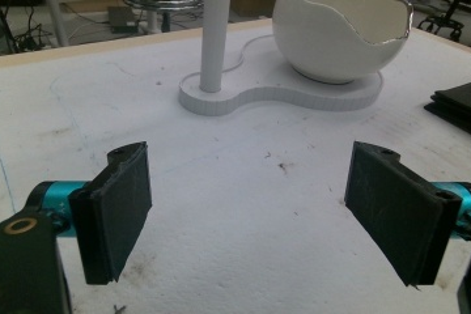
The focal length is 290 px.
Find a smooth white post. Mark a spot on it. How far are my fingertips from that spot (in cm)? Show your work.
Where the fingertips would meet: at (248, 175), depth ~ 11.4 cm
Smooth white post: at (215, 55), depth ~ 24.7 cm
Ahead = object depth - fingertip depth = 24.7 - 11.4 = 13.3 cm
Right of the fingertips ~ -1.7 cm
Down from the fingertips ~ -9.6 cm
Straight-line distance = sqrt(ahead**2 + right**2 + down**2) = sqrt(13.3**2 + (-1.7)**2 + (-9.6)**2) = 16.5 cm
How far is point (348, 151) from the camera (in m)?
0.247
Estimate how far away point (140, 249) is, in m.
0.159
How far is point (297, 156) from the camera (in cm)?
23.3
